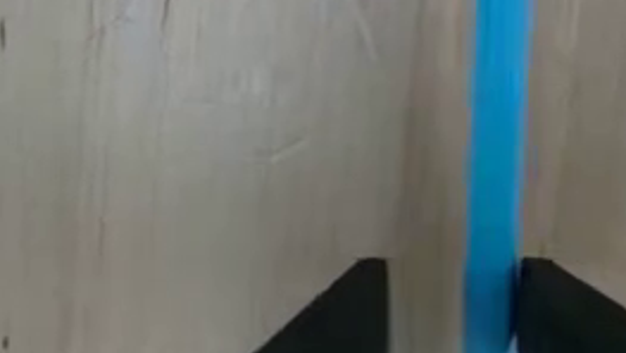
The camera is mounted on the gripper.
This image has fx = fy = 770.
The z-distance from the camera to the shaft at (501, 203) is 10.8 cm.
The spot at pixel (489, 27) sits 10.6 cm from the camera.
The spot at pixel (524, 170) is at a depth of 11.2 cm.
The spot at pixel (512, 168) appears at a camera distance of 10.8 cm.
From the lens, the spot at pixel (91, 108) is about 11.4 cm away.
